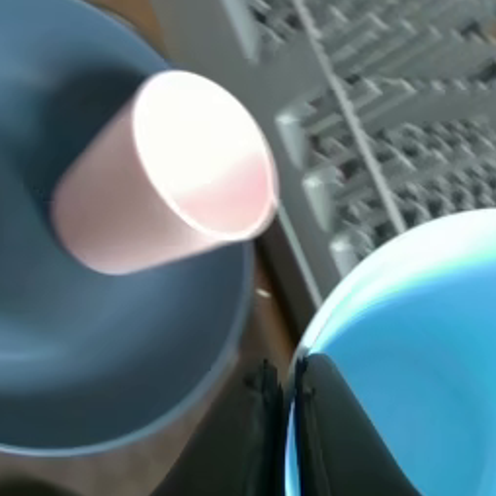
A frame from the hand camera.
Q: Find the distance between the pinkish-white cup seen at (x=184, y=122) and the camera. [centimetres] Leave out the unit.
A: 29
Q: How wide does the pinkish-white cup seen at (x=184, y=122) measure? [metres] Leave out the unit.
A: 0.07
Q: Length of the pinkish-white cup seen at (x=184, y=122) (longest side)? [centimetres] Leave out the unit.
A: 10
